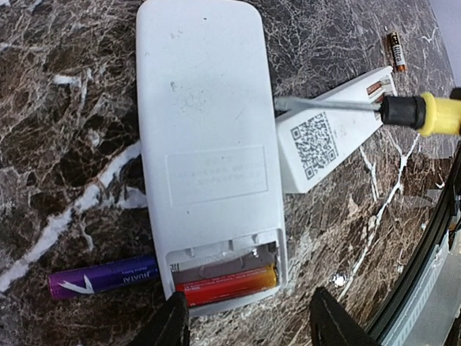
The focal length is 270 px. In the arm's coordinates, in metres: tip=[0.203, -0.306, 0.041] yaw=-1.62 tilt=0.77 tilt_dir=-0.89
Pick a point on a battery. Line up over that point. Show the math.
Battery: pixel (232, 286)
Spot straight below the gripper: (233, 292)
Gap right in the picture ≈ 0.000 m
Gap up in the picture ≈ 0.003 m
Picture right, in the arm's axes = (cos(yaw), sin(yaw)) = (cos(-1.62), sin(-1.62)) = (-0.049, -0.999)
Picture up, in the arm's axes = (-sin(yaw), cos(yaw)) = (0.999, -0.049)
Move = gap right × picture right + gap up × picture up = 0.000 × (-0.049, -0.999) + 0.003 × (0.999, -0.049) = (0.003, 0.000) m
New position = tip + move = (0.203, -0.306) + (0.003, 0.000) = (0.206, -0.306) m
Length of the move = √(0.003² + 0.000²) = 0.003 m
Already lined up (within 0.02 m)? 0.003 < 0.02, so yes
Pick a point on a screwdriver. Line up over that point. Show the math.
Screwdriver: pixel (425, 113)
Spot straight below the gripper: (233, 292)
Gap right in the picture ≈ 0.060 m
Gap up in the picture ≈ 0.072 m
Picture right, in the arm's axes = (cos(yaw), sin(yaw)) = (cos(-1.62), sin(-1.62)) = (-0.049, -0.999)
Picture up, in the arm's axes = (-sin(yaw), cos(yaw)) = (0.999, -0.049)
Move = gap right × picture right + gap up × picture up = 0.060 × (-0.049, -0.999) + 0.072 × (0.999, -0.049) = (0.069, -0.063) m
New position = tip + move = (0.203, -0.306) + (0.069, -0.063) = (0.272, -0.369) m
Length of the move = √(0.069² + (-0.063)²) = 0.093 m
Already lined up (within 0.02 m)? 0.093 ≥ 0.02, so no
